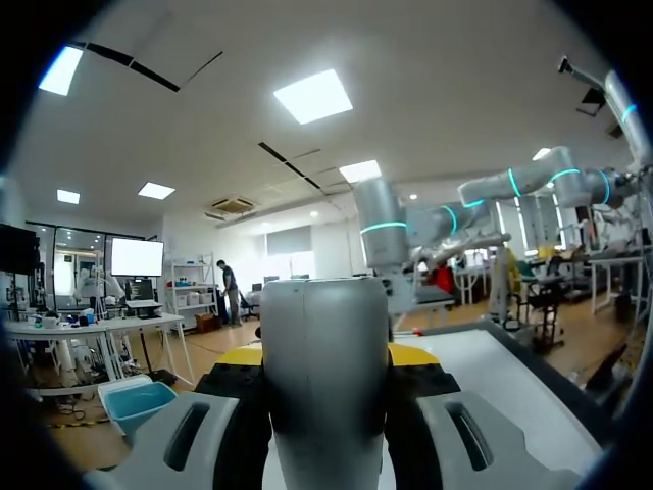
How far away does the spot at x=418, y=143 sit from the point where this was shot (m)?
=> 2.55m.
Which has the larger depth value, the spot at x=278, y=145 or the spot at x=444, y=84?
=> The spot at x=278, y=145.
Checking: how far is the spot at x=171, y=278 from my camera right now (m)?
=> 3.67m.
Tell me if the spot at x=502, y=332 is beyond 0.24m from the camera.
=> Yes.
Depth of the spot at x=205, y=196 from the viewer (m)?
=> 3.40m.
